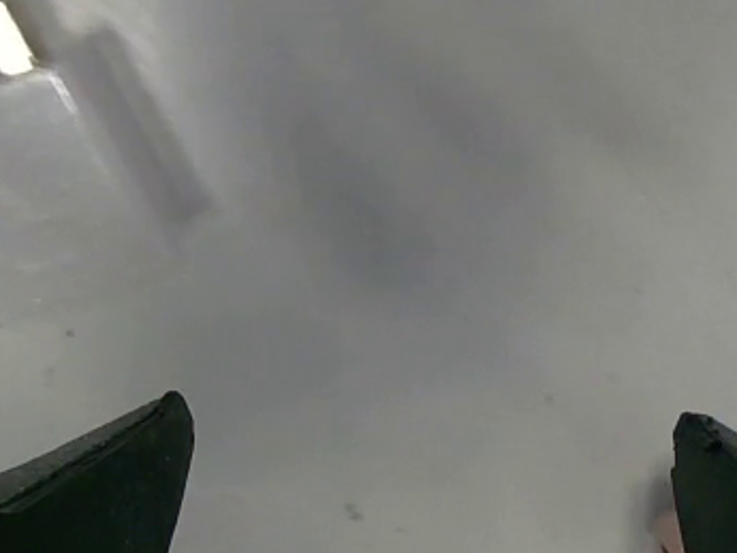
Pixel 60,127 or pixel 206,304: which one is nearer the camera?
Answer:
Closer: pixel 60,127
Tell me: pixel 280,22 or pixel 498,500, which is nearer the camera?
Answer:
It looks like pixel 280,22 is nearer.
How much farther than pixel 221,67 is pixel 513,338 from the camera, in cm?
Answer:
The gap is 4.9 cm.
